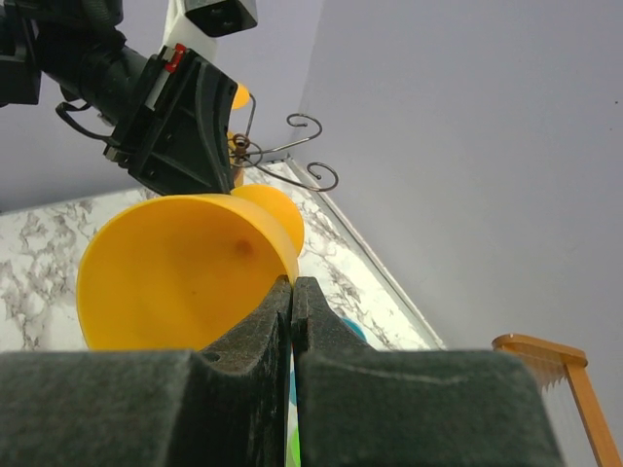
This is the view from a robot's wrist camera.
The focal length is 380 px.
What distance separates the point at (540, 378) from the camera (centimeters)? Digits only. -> 44.9
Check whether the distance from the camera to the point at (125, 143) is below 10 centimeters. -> No.
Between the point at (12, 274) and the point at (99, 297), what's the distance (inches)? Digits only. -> 25.2
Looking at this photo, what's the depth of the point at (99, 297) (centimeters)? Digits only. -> 14.6
